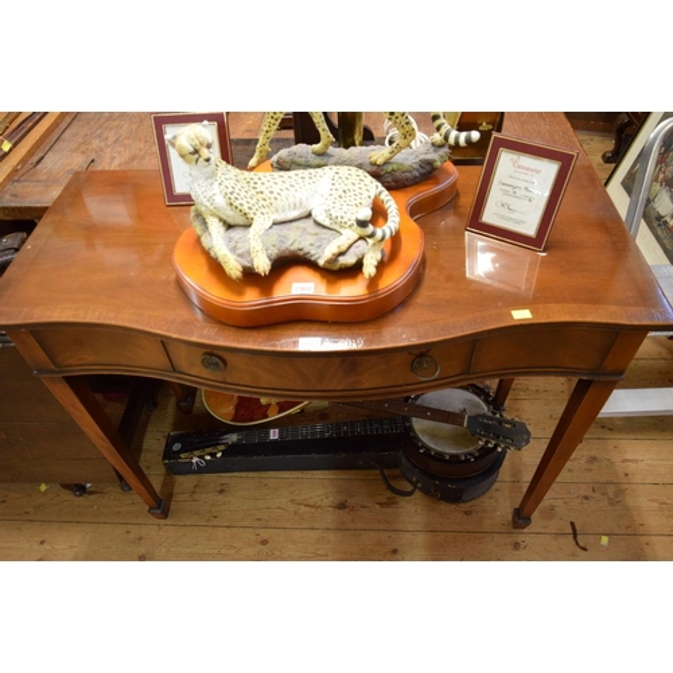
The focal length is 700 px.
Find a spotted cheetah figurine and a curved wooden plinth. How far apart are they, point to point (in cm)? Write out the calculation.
Spotted cheetah figurine: pixel (280, 203), depth ≈ 138.7 cm
Curved wooden plinth: pixel (311, 279), depth ≈ 135.4 cm
Offset in the image plane ≈ 16.3 cm
Depth offset = 138.7 − 135.4 = 3.3 cm
Straight-line distance = √(offset in the image plane² + depth offset²) = √(16.3² + 3.3²) = 16.6 cm
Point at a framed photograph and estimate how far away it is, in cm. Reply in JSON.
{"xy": [520, 191], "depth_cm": 142.7}
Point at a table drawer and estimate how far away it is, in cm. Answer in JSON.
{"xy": [318, 369], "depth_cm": 139.7}
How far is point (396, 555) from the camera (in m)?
1.984
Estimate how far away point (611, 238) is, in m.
1.488
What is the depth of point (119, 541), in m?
2.045
